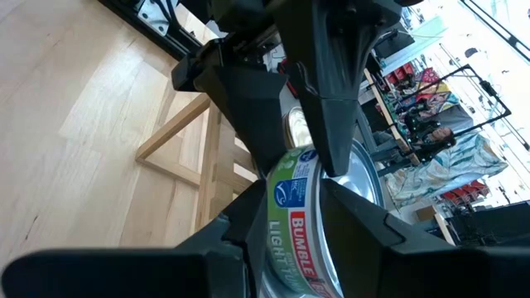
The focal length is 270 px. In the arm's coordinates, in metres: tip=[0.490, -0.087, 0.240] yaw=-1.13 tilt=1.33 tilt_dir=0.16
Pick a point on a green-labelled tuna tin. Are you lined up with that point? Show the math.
Green-labelled tuna tin: at (301, 263)
Spot straight below the gripper: below the picture
Gap right in the picture ≈ 0.027 m
Gap up in the picture ≈ -0.014 m, after correcting for the viewing angle (in raw pixels, the point is above the landing spot)
Picture right, in the arm's axes = (cos(yaw), sin(yaw)) = (cos(-1.13), sin(-1.13)) = (0.427, -0.904)
Picture up, in the arm's axes = (-sin(yaw), cos(yaw)) = (0.904, 0.427)
Move = gap right × picture right + gap up × picture up = 0.027 × (0.427, -0.904) + (-0.014) × (0.904, 0.427) = (-0.001, -0.030) m
Target = tip + move = (0.490, -0.087) + (-0.001, -0.030) = (0.489, -0.117) m
Distance to move = √((-0.001)² + (-0.030)²) = 0.030 m
Lined up (within 0.02 m)? 0.030 ≥ 0.02, so no
